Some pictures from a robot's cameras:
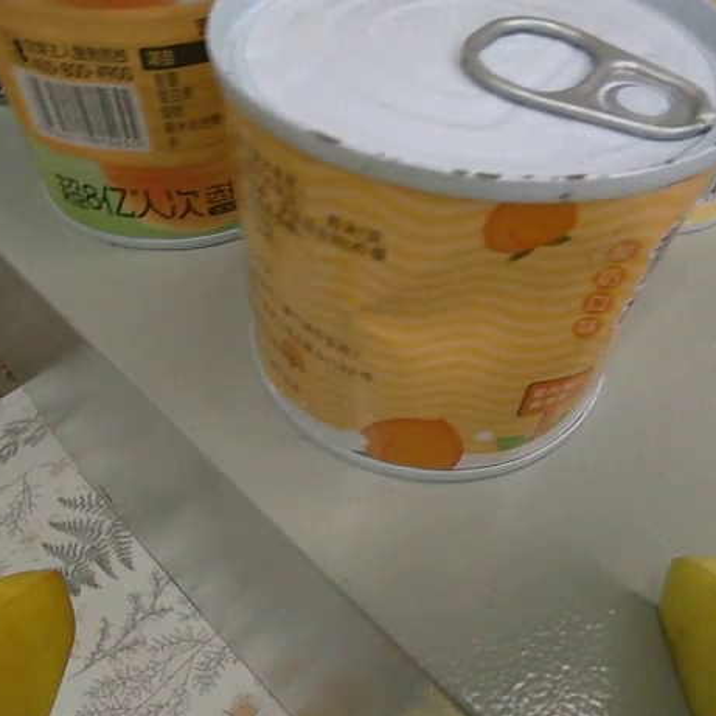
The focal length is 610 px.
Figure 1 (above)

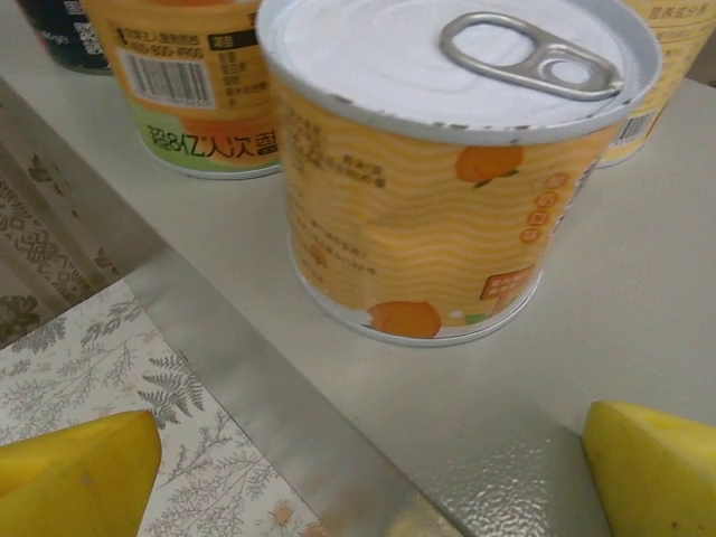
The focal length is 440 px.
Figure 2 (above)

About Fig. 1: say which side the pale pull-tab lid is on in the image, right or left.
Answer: right
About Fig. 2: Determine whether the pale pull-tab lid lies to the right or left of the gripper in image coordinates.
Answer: right
